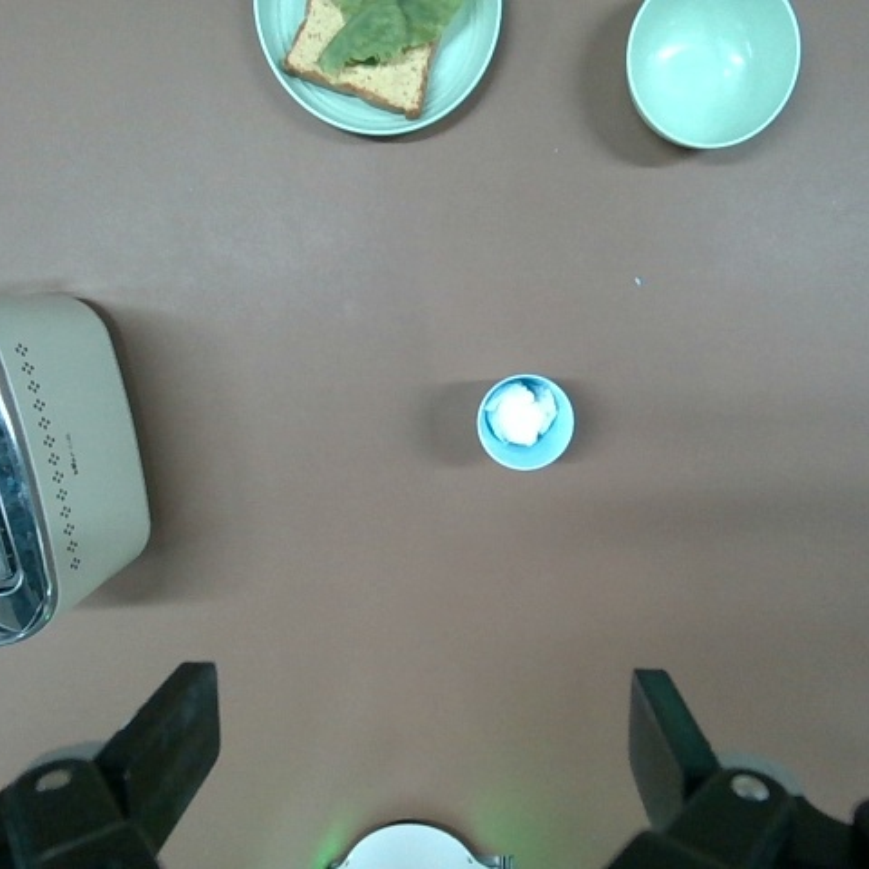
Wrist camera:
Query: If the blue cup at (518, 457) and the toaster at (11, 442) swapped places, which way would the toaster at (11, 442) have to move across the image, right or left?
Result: Right
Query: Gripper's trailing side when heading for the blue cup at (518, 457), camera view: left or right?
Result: Left
